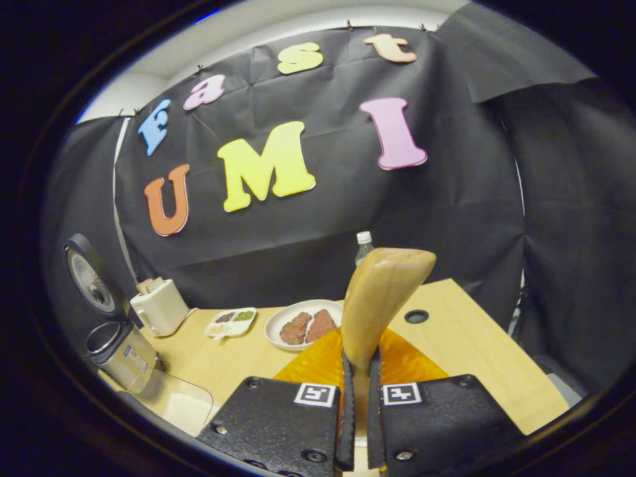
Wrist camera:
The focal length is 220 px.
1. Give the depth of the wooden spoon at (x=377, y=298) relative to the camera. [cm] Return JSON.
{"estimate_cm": 8.4}
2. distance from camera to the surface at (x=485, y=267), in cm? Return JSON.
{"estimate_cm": 60.4}
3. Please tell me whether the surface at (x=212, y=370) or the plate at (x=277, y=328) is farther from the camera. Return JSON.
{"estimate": "plate at (x=277, y=328)"}
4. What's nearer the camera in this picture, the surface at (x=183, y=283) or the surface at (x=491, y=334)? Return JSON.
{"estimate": "surface at (x=491, y=334)"}
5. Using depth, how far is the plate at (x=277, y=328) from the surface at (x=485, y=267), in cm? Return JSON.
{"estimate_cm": 75.2}
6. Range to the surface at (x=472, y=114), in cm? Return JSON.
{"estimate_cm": 48.9}
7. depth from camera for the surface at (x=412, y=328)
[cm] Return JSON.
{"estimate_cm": 36.5}
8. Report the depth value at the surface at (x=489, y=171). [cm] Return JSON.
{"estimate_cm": 52.3}
